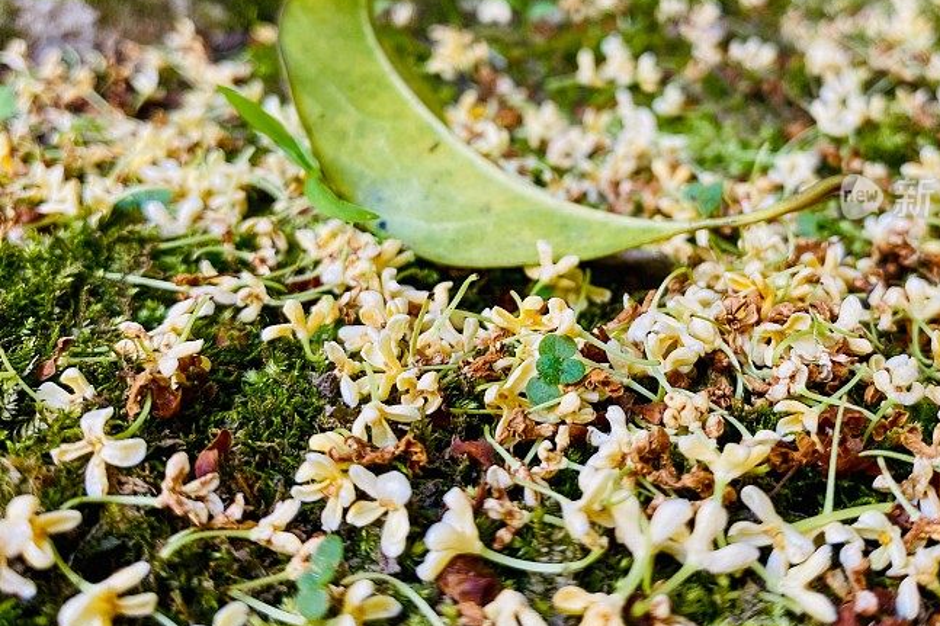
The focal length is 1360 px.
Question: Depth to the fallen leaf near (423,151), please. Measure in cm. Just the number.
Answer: 16.1

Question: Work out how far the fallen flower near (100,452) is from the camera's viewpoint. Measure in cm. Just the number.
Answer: 12.6

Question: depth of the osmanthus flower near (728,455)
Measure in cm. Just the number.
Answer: 12.5

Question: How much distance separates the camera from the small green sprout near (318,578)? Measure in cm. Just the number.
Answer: 12.1

